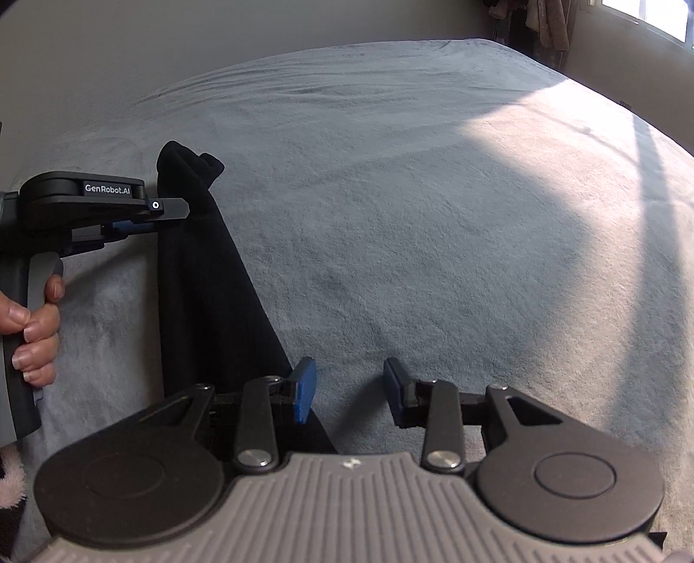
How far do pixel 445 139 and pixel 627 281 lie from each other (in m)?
0.245

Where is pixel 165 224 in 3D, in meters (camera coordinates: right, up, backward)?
(-0.134, 0.046, -0.207)

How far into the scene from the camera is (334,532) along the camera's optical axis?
40 mm

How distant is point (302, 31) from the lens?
1142 mm

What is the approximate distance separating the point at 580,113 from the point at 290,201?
0.643 m

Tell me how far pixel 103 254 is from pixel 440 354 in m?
0.288

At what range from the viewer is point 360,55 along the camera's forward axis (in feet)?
2.268

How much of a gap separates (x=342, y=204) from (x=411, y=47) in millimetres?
894

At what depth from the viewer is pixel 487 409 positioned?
83 mm

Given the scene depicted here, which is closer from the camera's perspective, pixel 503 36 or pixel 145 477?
pixel 145 477

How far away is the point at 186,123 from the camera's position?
42.6 cm

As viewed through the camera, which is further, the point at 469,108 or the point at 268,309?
the point at 469,108

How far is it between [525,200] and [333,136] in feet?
0.703

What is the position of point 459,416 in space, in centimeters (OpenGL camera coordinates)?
(2.8, -3.3, -7.4)

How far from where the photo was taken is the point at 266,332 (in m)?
0.158

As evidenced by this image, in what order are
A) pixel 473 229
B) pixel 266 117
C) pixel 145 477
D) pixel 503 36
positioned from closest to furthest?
pixel 145 477 < pixel 473 229 < pixel 266 117 < pixel 503 36

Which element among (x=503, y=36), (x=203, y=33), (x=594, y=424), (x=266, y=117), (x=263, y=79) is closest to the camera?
(x=594, y=424)

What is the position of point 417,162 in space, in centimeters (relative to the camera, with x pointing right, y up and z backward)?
(6.7, 12.2, -29.4)

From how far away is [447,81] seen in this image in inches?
20.59

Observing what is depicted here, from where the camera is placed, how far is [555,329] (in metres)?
0.171

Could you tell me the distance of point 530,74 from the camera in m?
0.672

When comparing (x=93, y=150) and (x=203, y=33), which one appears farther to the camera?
(x=203, y=33)

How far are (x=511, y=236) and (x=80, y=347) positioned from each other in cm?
33.3
